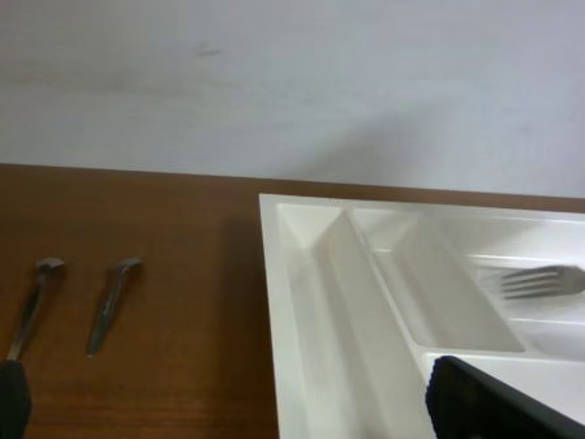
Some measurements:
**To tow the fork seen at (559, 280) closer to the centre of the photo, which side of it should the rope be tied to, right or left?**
left

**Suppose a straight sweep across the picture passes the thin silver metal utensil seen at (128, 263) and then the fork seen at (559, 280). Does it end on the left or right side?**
right

